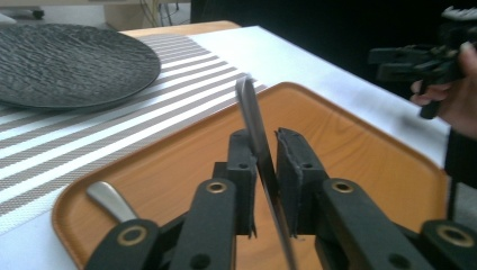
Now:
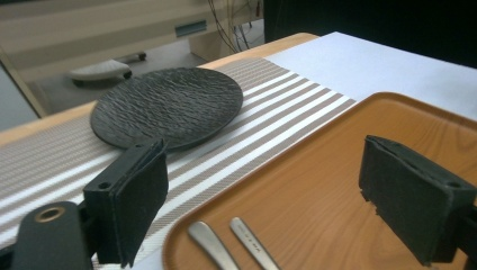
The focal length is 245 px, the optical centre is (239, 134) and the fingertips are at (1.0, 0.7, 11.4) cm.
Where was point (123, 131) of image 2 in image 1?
[4, 83]
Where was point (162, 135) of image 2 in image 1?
[61, 94]
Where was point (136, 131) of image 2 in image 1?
[25, 86]
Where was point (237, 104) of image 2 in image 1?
[154, 73]
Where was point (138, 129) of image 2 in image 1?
[28, 85]
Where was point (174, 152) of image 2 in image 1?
[77, 114]
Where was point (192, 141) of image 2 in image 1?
[99, 102]
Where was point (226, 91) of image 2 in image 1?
[143, 60]
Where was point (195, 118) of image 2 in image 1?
[104, 82]
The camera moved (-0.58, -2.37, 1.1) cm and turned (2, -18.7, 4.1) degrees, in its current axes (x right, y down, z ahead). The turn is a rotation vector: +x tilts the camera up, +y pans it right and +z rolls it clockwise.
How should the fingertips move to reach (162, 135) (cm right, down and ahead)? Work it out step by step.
Same point in image 1: (61, 94)
Lens distortion: small
Without the rotation = (61, 94) rotated by (-2, 18.7, -4.1) degrees = (161, 116)
Disparity in y = 116 − 135 = -19 px
Pixels from centre = 116 − 134 = -18 px
Depth = (focal length × move down − pixels from centre × move ahead) / disparity = (245 × (-2.37) − (-18) × 1.1) / (-19) = (-580.65 − (-19.8)) / (-19) = -560.85 / (-19) = 29.5 cm
Right of the camera = (x − centre x) × depth / focal length = (162 − 239) × 29.5 / 245 = -9.3 cm
Down from the camera = (y − centre y) × depth / focal length = (135 − 134) × 29.5 / 245 = 0.1 cm
From the fingertips = (right, down, depth) − fingertips = (-9.3, 0.1, 29.5) − (1.0, 0.7, 11.4) = (-10.3, -0.6, 18.1) cm
Would the fingertips close on that exact spot? no
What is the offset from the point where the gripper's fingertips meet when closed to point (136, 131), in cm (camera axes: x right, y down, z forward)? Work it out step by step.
Same point in image 1: (25, 86)
Lens distortion: small
Without the rotation = (25, 86) rotated by (-2, 18.7, -4.1) degrees = (137, 113)
Disparity in y = 113 − 131 = -18 px
Pixels from centre = 113 − 134 = -21 px
Depth = (focal length × move down − pixels from centre × move ahead) / disparity = (245 × (-2.37) − (-21) × 1.1) / (-18) = (-580.65 − (-23.1)) / (-18) = -557.55 / (-18) = 31.0 cm
Right of the camera = (x − centre x) × depth / focal length = (136 − 239) × 31.0 / 245 = -13.0 cm
Down from the camera = (y − centre y) × depth / focal length = (131 − 134) × 31.0 / 245 = -0.4 cm
From the fingertips = (right, down, depth) − fingertips = (-13.0, -0.4, 31.0) − (1.0, 0.7, 11.4) = (-14.0, -1.1, 19.6) cm
Would the fingertips close on that exact spot? no
